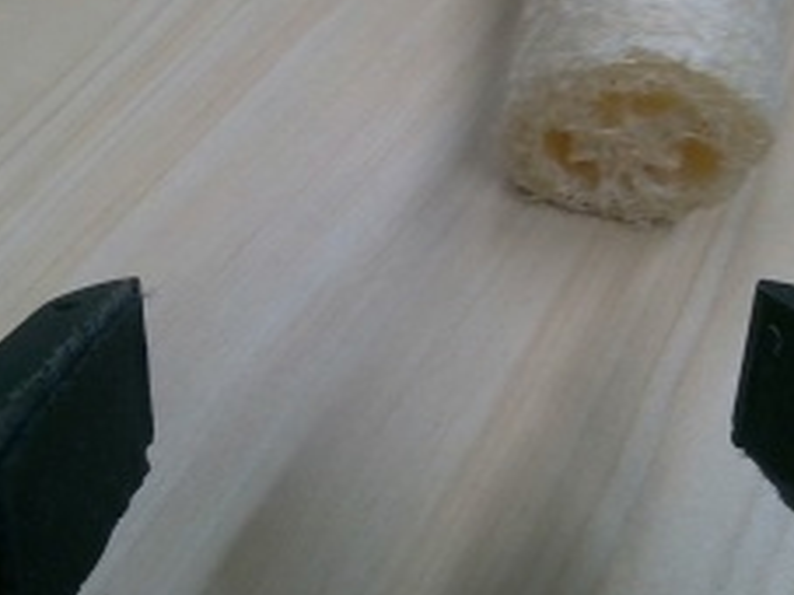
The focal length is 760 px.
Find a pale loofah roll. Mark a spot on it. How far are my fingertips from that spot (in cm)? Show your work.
Where the fingertips would meet: pixel (442, 323), depth ≈ 11.4 cm
Pale loofah roll: pixel (641, 89), depth ≈ 12.2 cm
Ahead = object depth − fingertip depth = 12.2 − 11.4 = 0.8 cm
Right of the fingertips ≈ 3.3 cm
Down from the fingertips ≈ -3.7 cm
Straight-line distance = √(ahead² + right² + down²) = √(0.8² + 3.3² + (-3.7)²) = 5.0 cm
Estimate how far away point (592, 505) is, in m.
0.13
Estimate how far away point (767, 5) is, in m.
0.13
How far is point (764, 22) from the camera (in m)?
0.13
